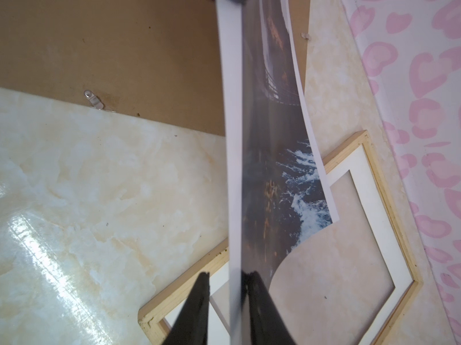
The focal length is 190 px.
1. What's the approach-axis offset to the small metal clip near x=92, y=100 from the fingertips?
0.151 m
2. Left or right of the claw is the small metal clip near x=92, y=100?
Left
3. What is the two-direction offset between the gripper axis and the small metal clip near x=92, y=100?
0.138 m to the left, 0.061 m up
